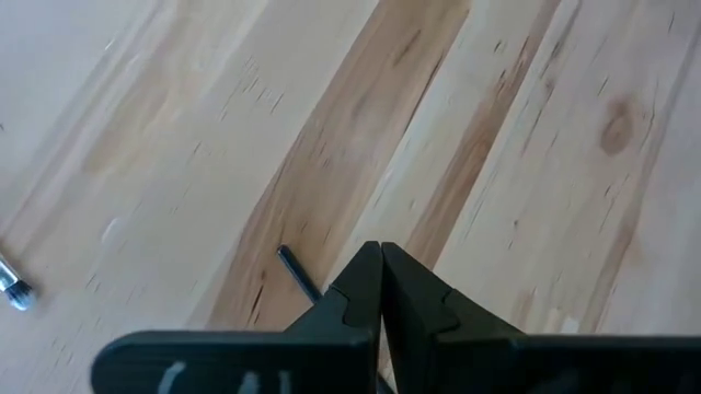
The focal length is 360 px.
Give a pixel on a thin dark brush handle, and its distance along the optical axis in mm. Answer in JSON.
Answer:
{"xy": [296, 270], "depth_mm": 157}

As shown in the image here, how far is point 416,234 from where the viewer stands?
0.17 metres

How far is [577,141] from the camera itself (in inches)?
7.68

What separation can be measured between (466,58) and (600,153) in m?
0.09

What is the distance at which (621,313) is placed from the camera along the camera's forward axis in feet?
0.63

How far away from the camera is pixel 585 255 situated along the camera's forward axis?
0.19 meters

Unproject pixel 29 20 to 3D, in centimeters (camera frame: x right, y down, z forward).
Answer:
(-13.3, -7.4, 14.5)

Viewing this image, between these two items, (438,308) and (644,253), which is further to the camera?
(644,253)

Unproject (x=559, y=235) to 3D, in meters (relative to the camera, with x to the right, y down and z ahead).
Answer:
(0.110, 0.019, 0.188)

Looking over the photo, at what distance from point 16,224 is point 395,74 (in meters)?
0.17

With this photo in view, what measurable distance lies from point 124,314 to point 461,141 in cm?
17.2

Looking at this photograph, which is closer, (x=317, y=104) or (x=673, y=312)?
(x=317, y=104)

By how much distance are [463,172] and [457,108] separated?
33 millimetres

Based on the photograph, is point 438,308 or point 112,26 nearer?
point 438,308

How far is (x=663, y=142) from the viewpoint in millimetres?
207

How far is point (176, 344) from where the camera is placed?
0.03m

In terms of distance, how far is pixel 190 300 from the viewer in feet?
0.49

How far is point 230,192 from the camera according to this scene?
0.16 m
